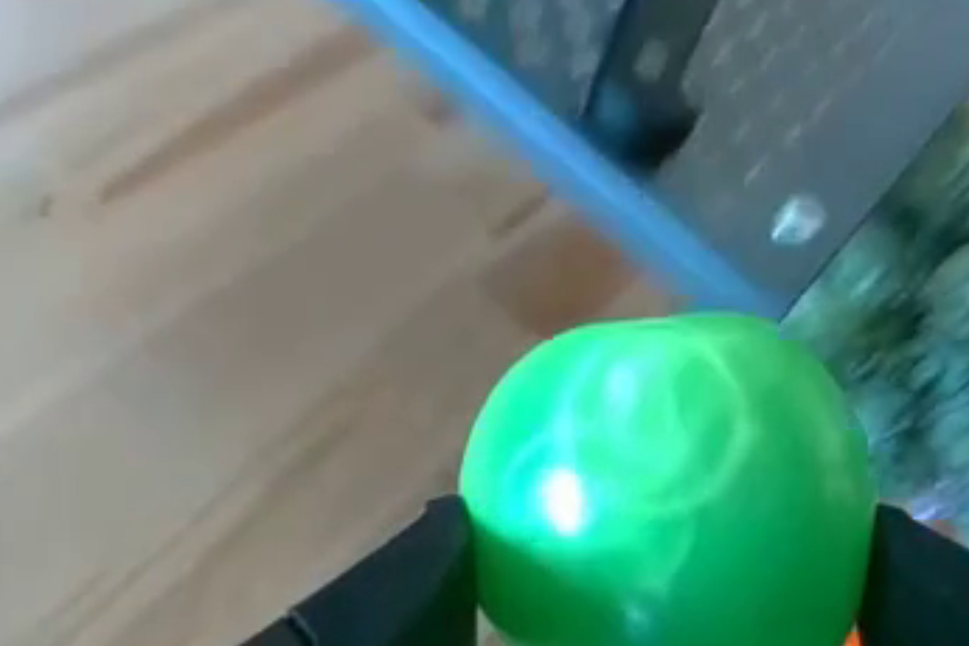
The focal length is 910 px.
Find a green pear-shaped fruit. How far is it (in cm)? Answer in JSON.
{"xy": [667, 462], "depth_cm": 9.1}
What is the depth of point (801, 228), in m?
0.18
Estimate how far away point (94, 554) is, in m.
0.24
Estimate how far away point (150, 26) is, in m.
0.32
